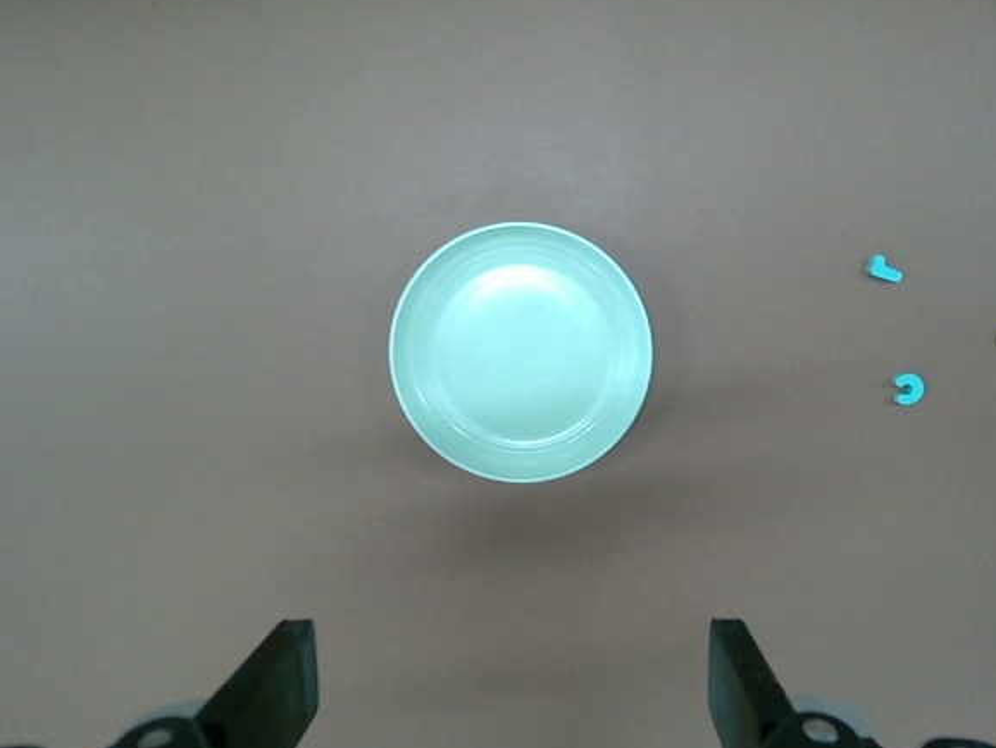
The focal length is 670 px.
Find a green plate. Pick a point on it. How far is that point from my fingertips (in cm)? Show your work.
Where the fingertips would meet: pixel (514, 634), depth ≈ 16.4 cm
Green plate: pixel (519, 330), depth ≈ 51.7 cm
Ahead = object depth - fingertip depth = 51.7 - 16.4 = 35.3 cm
Right of the fingertips ≈ -1.8 cm
Down from the fingertips ≈ -10.2 cm
Distance = √(ahead² + right² + down²) = √(35.3² + (-1.8)² + (-10.2)²) = 36.8 cm
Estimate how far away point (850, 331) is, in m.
0.526
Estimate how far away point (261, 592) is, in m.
0.552
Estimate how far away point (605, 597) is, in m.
0.556
